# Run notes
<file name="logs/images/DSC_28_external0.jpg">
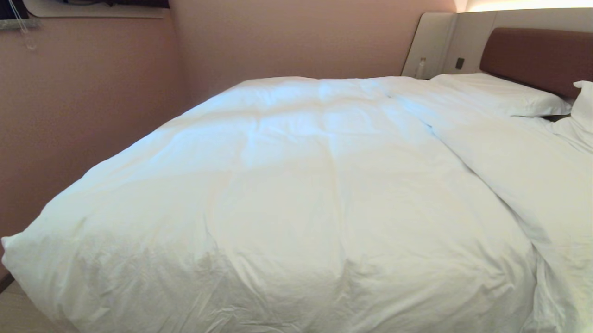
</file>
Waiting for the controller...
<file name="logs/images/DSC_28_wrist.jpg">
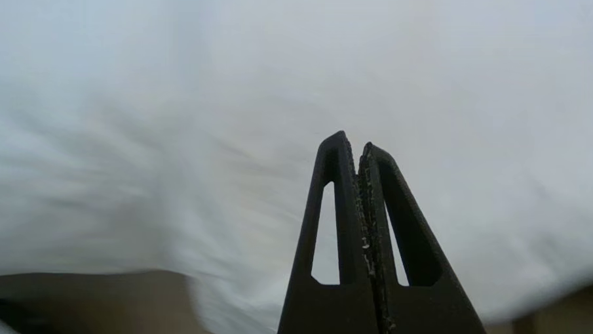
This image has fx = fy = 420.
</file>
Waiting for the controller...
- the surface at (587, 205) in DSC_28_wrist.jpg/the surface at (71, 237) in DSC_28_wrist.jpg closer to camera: surface at (587, 205) in DSC_28_wrist.jpg
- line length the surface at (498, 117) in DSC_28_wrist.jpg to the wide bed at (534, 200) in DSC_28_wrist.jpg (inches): 3.1
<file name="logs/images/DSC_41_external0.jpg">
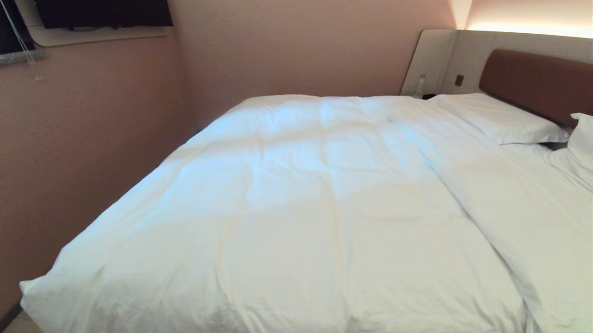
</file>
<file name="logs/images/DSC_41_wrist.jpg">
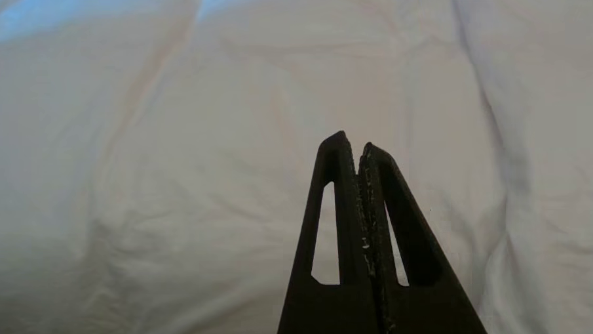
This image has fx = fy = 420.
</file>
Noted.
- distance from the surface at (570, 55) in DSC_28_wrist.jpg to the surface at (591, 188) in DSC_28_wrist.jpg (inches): 4.3
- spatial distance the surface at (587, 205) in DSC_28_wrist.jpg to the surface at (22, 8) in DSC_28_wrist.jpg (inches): 18.3
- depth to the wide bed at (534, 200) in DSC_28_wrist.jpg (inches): 13.1
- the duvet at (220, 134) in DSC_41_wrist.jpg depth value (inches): 18.6
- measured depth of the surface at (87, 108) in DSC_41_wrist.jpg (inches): 20.5
